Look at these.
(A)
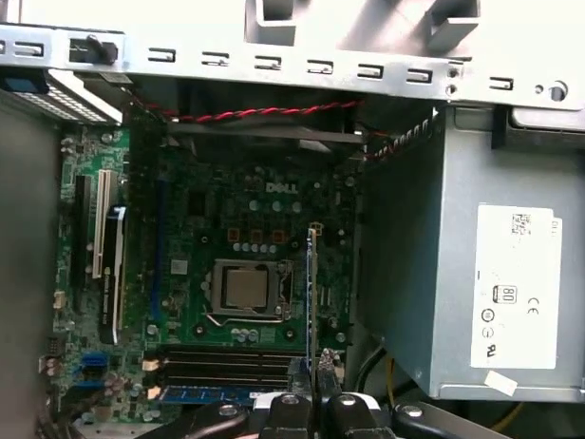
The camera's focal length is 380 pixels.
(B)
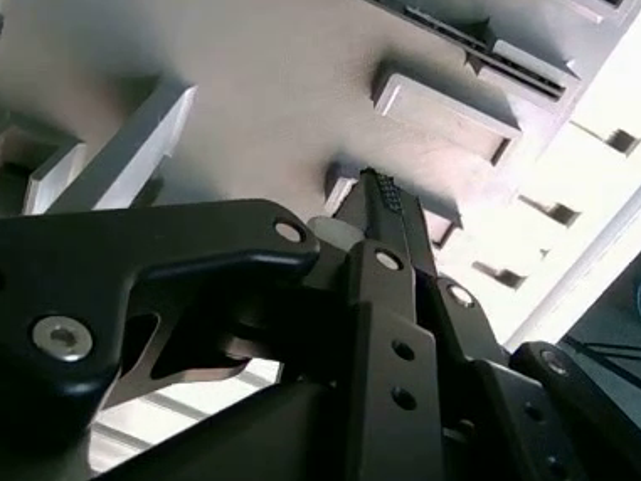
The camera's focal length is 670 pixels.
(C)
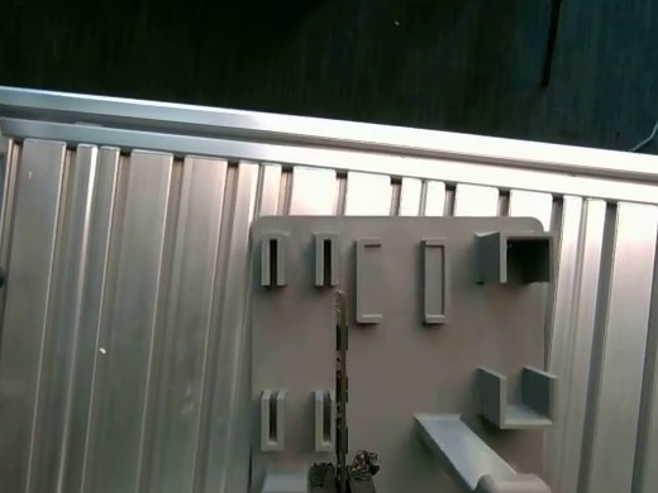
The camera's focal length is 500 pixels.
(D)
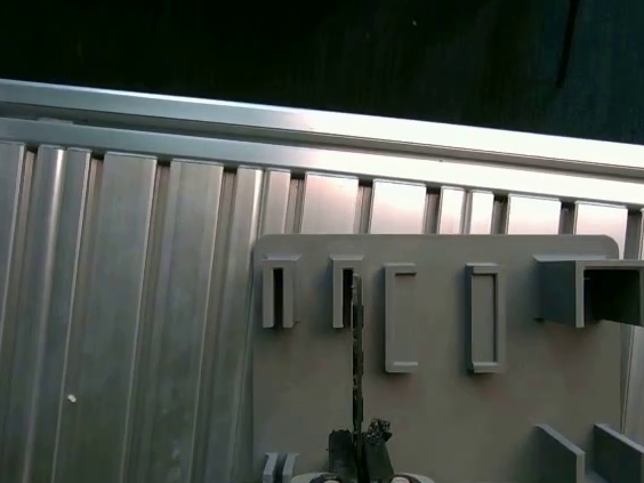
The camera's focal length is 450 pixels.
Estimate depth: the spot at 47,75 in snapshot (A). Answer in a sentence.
Looking through the camera, the spot at 47,75 in snapshot (A) is about 166 mm away.
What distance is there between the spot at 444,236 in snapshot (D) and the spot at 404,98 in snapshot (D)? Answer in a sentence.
A straight line from the spot at 444,236 in snapshot (D) to the spot at 404,98 in snapshot (D) would be 887 mm long.
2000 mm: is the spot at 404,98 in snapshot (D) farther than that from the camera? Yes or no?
no
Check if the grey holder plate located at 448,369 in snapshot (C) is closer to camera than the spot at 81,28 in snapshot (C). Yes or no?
yes
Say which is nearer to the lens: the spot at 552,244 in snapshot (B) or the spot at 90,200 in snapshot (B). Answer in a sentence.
Looking at the spot at 552,244 in snapshot (B) and the spot at 90,200 in snapshot (B), what sits nearer the lens is the spot at 90,200 in snapshot (B).
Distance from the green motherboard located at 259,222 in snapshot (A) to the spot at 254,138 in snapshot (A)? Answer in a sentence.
The direct distance between the spot at 254,138 in snapshot (A) and the green motherboard located at 259,222 in snapshot (A) works out to 136 mm.
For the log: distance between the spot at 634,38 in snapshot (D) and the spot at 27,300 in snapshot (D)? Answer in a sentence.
The direct distance between the spot at 634,38 in snapshot (D) and the spot at 27,300 in snapshot (D) works out to 1349 mm.
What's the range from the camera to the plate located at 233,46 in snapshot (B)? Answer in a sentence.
From the look of it, the plate located at 233,46 in snapshot (B) is 258 mm from the camera.
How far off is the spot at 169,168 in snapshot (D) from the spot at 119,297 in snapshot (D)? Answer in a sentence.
The vector from the spot at 119,297 in snapshot (D) to the spot at 169,168 in snapshot (D) has a length of 80 mm.
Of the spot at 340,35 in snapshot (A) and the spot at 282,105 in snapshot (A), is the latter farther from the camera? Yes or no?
no
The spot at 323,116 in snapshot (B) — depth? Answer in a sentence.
The spot at 323,116 in snapshot (B) appears at a camera distance of 270 mm.
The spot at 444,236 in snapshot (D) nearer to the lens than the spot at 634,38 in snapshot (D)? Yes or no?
yes
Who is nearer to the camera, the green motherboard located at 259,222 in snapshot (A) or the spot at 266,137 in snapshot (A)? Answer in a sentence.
Weighing the green motherboard located at 259,222 in snapshot (A) against the spot at 266,137 in snapshot (A) for camera distance, the nearer is the spot at 266,137 in snapshot (A).
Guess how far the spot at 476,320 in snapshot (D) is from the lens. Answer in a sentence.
The distance between the lens and the spot at 476,320 in snapshot (D) is 242 mm.
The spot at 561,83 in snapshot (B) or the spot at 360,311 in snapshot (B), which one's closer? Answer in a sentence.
Measured from the camera, the closer of the spot at 360,311 in snapshot (B) and the spot at 561,83 in snapshot (B) is the spot at 360,311 in snapshot (B).
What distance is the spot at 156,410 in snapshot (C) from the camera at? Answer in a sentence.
Relative to the camera, the spot at 156,410 in snapshot (C) sits at a depth of 348 mm.
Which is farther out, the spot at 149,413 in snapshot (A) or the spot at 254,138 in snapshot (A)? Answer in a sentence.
For the spot at 149,413 in snapshot (A) versus the spot at 254,138 in snapshot (A), the deeper object is the spot at 149,413 in snapshot (A).
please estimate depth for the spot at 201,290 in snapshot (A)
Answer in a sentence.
Along the camera's viewing axis, the spot at 201,290 in snapshot (A) is 308 mm out.
